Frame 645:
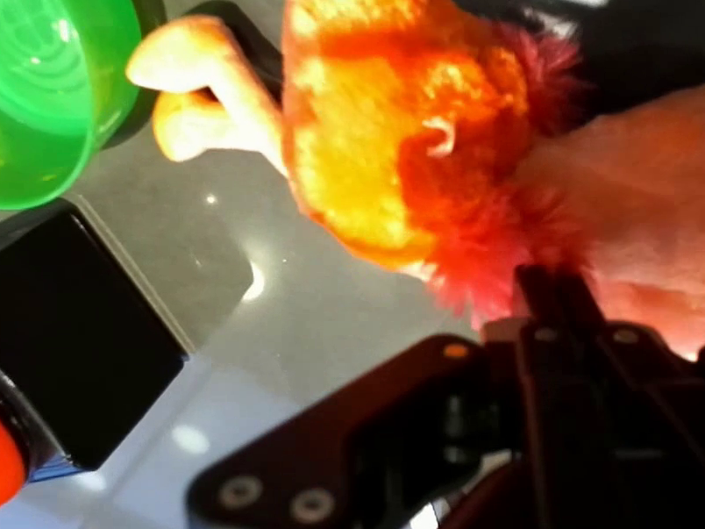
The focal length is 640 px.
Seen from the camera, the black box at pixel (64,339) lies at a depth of 289 mm.
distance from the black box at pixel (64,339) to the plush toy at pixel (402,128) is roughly 193 mm
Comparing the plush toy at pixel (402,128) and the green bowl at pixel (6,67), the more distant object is the green bowl.
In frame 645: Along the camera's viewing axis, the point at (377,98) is 163 mm out.
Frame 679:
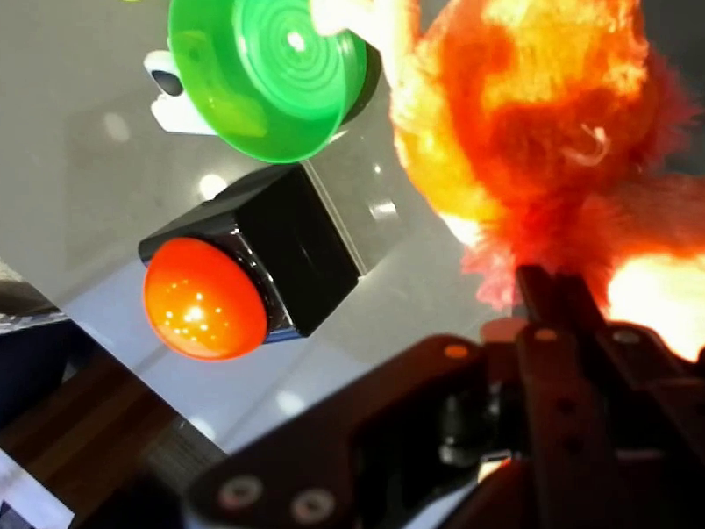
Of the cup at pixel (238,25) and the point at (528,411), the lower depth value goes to the point at (528,411).
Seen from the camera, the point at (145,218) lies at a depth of 573 mm.
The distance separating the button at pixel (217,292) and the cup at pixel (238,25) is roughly 167 mm.
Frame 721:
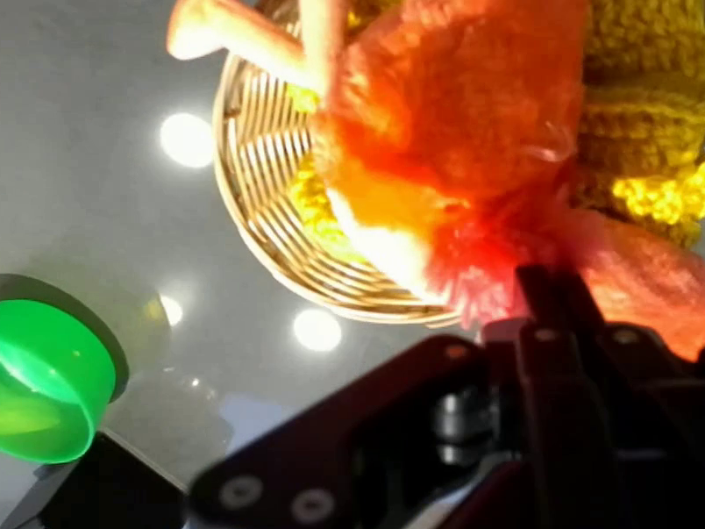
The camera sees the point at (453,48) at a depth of 159 mm.
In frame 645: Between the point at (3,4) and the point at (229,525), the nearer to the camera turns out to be the point at (229,525).
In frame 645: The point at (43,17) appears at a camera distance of 259 mm.
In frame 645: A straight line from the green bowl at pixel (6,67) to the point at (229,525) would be 258 mm long.
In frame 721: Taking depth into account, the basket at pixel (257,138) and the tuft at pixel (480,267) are 145 mm apart.
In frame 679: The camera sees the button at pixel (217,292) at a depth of 402 mm.
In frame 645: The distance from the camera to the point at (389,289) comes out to 279 mm.
